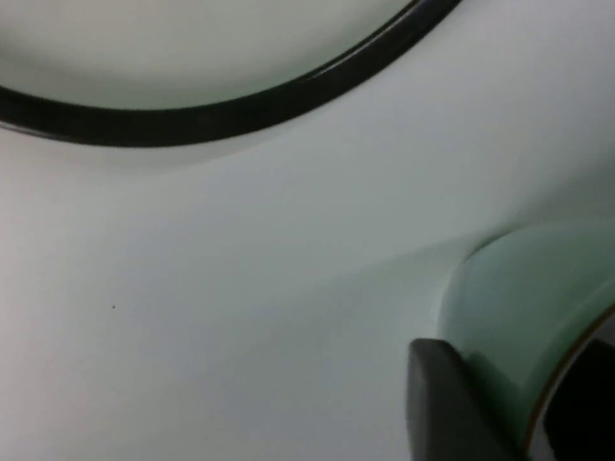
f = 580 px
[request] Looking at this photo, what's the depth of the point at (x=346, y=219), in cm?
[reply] around 15.7 centimeters
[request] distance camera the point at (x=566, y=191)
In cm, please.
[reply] around 16.5 centimeters
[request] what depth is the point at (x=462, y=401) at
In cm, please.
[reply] around 9.4 centimeters
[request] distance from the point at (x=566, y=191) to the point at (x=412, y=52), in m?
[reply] around 0.058 meters
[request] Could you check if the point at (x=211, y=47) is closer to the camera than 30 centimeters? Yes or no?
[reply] yes
